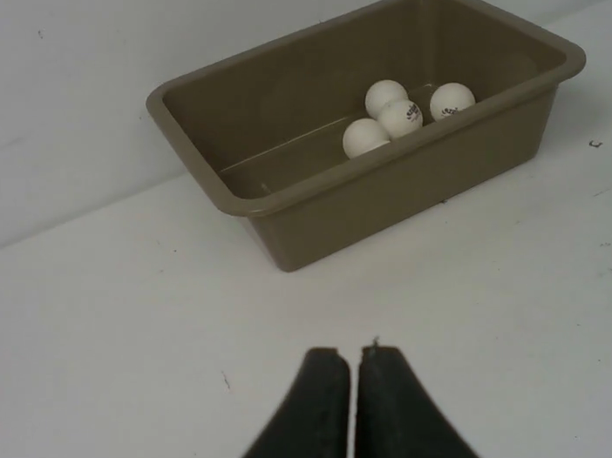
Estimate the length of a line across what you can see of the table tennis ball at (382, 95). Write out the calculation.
True size ≈ 3.8 cm
Endpoints: (365, 107), (400, 84)
Apparent size = √((400 − 365)² + (107 − 84)²) = 42 px
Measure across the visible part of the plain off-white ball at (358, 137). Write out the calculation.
True size ≈ 3.7 cm
Endpoints: (342, 145), (382, 127)
Apparent size = √((382 − 342)² + (145 − 127)²) = 44 px
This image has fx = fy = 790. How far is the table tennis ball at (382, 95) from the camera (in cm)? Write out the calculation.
Depth = focal length × true size ÷ apparent size = 790 × 3.8 ÷ 42 = 71.5 cm
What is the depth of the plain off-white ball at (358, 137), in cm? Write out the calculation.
Depth = focal length × true size ÷ apparent size = 790 × 3.7 ÷ 44 = 66.4 cm
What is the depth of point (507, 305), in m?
0.524
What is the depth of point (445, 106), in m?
0.682
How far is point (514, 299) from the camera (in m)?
0.527
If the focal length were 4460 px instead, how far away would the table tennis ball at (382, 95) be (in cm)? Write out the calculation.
Depth = focal length × true size ÷ apparent size = 4460 × 3.8 ÷ 42 = 403.5 cm
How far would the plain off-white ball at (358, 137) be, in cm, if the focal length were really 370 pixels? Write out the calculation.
Depth = focal length × true size ÷ apparent size = 370 × 3.7 ÷ 44 = 31.1 cm
